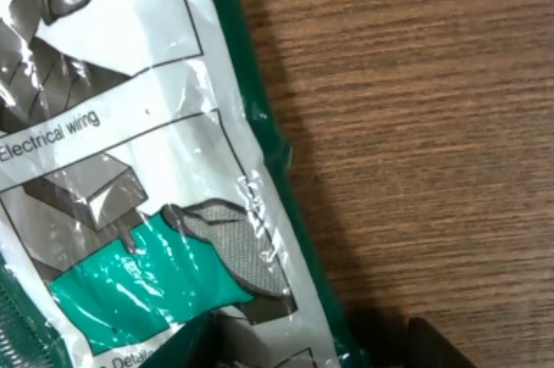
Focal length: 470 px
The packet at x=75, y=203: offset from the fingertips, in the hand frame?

left: 0.045 m, up: 0.027 m and forward: 0.007 m

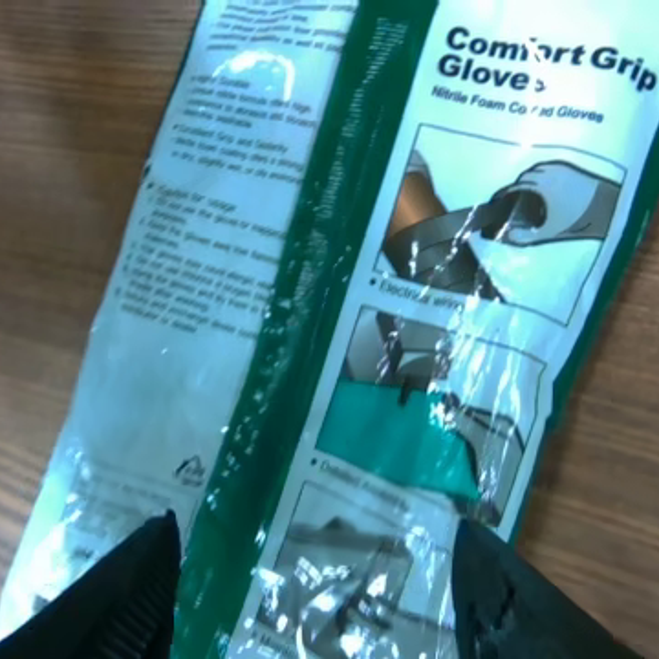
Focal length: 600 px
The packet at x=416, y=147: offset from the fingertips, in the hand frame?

right: 0.025 m, up: 0.051 m and forward: 0.082 m

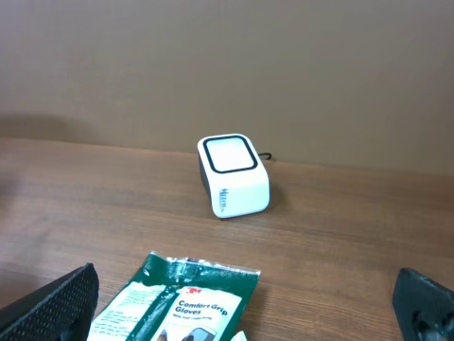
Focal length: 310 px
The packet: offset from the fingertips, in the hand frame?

left: 0.063 m, down: 0.163 m and forward: 0.139 m

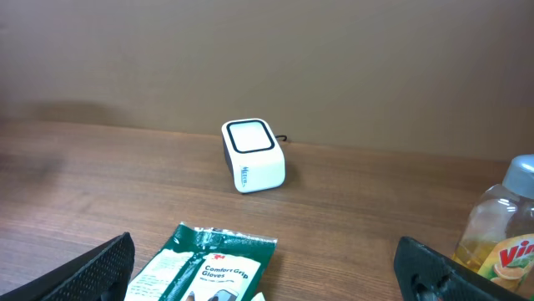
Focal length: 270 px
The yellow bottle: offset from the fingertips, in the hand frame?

right: 0.198 m, down: 0.105 m and forward: 0.104 m

